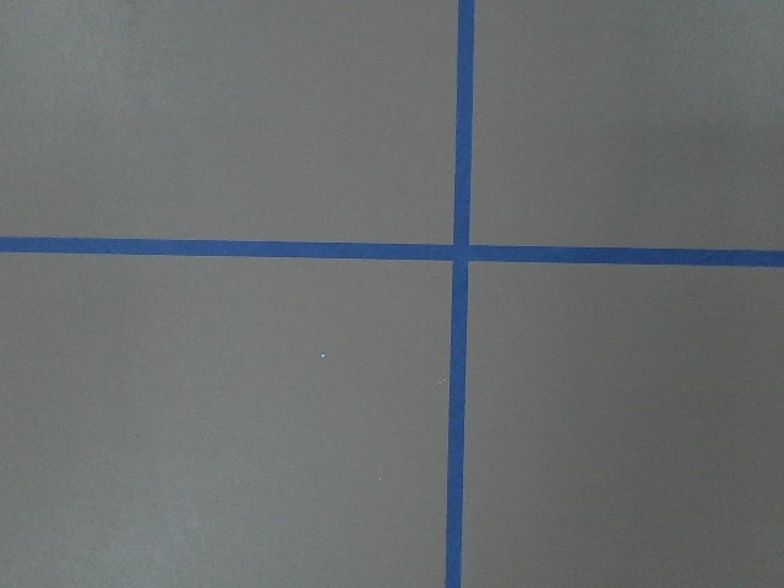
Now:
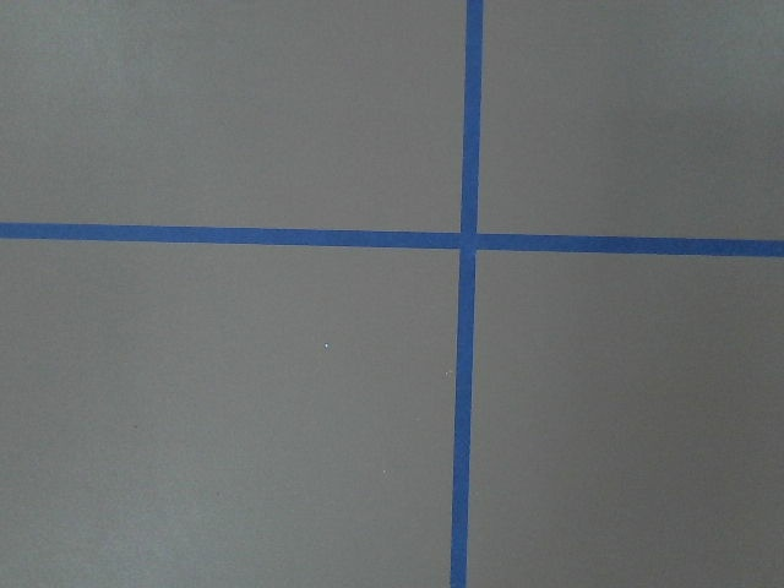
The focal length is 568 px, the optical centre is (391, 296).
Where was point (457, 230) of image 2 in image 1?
[450, 242]
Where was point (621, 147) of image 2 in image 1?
[611, 160]
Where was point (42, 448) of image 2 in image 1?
[45, 457]
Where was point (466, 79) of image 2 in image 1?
[458, 94]
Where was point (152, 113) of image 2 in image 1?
[152, 129]
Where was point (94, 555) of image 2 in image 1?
[96, 562]
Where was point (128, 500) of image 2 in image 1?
[128, 508]
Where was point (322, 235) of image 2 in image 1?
[318, 248]
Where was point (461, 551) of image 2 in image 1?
[456, 558]
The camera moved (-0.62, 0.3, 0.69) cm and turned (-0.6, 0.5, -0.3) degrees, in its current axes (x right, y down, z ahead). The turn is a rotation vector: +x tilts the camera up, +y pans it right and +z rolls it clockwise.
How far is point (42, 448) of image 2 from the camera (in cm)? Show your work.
In image 1: (45, 457)
Lens distortion: small
Without the rotation = (45, 457) rotated by (0.6, -0.5, 0.3) degrees = (38, 450)
Shift in x = 38 - 42 = -4 px, too small to triangulate
Depth by eye ≈ 36.3 cm
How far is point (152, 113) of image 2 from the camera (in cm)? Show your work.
In image 1: (152, 129)
Lens distortion: small
Without the rotation = (152, 129) rotated by (0.6, -0.5, 0.3) degrees = (146, 121)
Shift in y = 121 - 113 = 8 px, too small to triangulate
Depth by eye ≈ 35.2 cm
